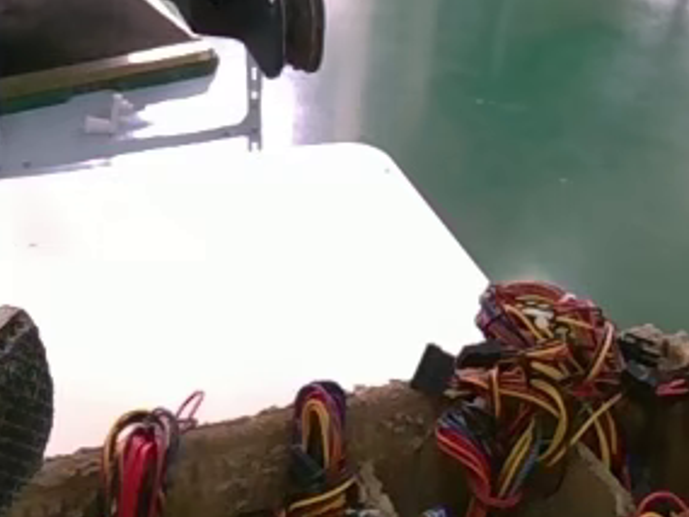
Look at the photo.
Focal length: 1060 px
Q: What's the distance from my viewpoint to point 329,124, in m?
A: 2.788
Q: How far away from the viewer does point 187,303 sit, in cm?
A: 98.7
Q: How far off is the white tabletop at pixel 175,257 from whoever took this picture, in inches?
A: 41.2
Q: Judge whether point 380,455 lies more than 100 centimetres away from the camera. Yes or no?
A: no
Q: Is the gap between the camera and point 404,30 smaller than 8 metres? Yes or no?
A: yes
